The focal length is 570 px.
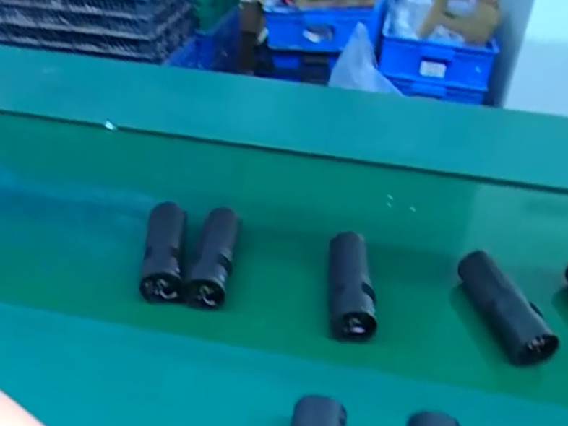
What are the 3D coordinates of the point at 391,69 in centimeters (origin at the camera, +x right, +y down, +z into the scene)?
(43.0, -57.5, 230.4)

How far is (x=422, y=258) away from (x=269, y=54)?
172.1 cm

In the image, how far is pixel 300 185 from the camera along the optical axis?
1.153m

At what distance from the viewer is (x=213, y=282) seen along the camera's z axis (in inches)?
28.93

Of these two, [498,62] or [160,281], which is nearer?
[160,281]

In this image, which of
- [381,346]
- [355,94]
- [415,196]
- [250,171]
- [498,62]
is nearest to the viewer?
[381,346]

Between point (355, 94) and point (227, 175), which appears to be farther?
point (355, 94)

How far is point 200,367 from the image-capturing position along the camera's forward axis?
2.199 ft

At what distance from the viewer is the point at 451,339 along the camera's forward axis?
76.3 centimetres

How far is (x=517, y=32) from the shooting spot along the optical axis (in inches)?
87.58

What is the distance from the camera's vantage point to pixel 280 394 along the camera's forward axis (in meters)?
0.642

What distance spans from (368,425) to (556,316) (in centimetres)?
40.2

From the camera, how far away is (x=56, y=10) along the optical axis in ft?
5.914

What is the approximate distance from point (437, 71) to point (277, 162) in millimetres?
1440

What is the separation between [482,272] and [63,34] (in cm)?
155.7

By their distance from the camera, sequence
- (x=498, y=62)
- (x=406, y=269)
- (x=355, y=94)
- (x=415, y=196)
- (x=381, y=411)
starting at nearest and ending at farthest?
(x=381, y=411), (x=406, y=269), (x=415, y=196), (x=355, y=94), (x=498, y=62)

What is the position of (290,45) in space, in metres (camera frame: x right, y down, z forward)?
(0.028, -0.674, 2.306)

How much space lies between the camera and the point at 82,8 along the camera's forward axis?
1.798m

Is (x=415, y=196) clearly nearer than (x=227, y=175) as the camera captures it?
Yes

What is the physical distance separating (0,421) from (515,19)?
239.0 centimetres

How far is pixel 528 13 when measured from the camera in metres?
2.214

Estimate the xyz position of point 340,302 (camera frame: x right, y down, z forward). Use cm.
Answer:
(6.8, 10.7, 68.6)

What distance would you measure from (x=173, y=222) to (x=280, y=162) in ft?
1.278
